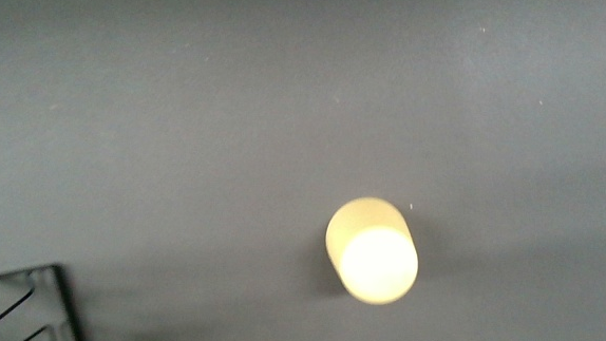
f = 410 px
Q: Would the yellow cup make it through a 3 centimeters-wide passage?
A: No.
